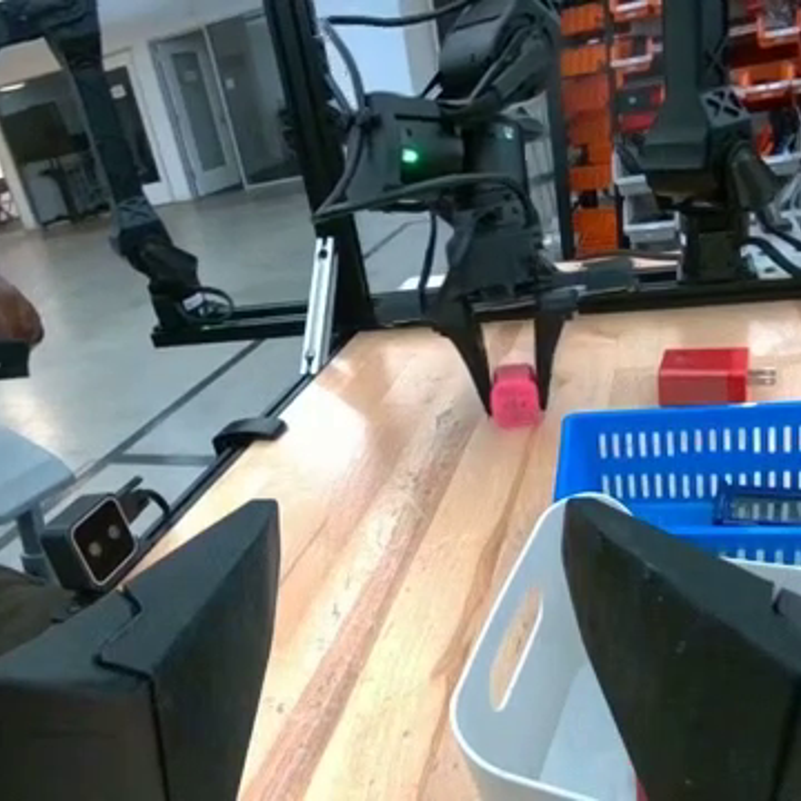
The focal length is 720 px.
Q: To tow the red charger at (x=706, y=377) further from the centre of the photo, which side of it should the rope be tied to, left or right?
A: right
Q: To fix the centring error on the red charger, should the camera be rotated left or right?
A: right
